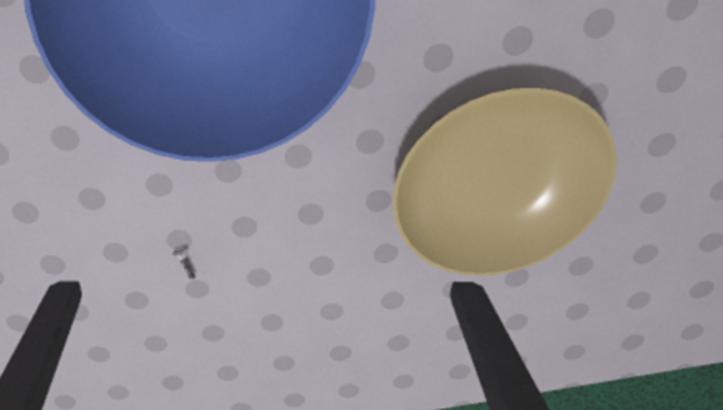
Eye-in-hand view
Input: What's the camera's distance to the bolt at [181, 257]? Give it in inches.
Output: 17.9
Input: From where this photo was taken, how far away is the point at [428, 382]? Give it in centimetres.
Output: 59.9
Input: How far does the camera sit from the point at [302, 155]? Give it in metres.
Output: 0.435
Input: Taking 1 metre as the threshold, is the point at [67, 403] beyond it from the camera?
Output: nope
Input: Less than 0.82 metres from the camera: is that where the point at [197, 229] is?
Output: yep
